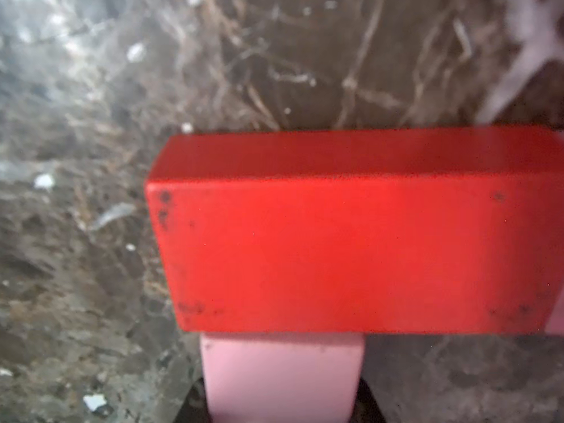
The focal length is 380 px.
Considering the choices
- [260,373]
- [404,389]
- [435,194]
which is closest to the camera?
[435,194]

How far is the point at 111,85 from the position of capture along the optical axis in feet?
0.196

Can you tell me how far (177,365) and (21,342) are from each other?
0.127ft

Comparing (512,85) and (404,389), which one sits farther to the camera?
(404,389)

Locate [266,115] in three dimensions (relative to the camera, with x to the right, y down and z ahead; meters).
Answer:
(-0.003, -0.015, 0.062)

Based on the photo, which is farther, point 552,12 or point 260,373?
point 260,373

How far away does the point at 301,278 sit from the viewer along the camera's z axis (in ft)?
0.201

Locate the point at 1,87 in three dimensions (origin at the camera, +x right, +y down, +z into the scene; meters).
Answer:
(-0.046, -0.019, 0.060)

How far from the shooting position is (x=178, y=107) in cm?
6.1

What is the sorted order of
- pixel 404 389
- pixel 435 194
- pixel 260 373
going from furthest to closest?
1. pixel 404 389
2. pixel 260 373
3. pixel 435 194

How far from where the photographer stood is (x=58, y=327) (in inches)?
3.65

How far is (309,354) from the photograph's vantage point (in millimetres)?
72

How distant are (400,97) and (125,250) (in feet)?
0.195

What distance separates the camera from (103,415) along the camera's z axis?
0.113 m

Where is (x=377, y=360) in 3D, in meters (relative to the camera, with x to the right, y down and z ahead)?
(0.023, 0.033, 0.096)

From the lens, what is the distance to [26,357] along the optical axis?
99mm

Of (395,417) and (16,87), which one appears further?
(395,417)

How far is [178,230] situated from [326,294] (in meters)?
0.025

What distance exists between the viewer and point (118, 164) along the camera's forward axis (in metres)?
0.068

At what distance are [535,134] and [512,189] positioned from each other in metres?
0.014

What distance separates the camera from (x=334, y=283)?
62mm

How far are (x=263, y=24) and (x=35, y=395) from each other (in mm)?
112

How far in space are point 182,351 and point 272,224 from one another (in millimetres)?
56
